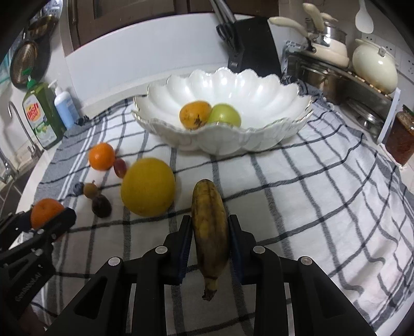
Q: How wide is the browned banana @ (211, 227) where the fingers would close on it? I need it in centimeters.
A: approx. 2.2 centimeters
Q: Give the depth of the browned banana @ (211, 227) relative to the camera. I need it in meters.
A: approx. 0.098 meters
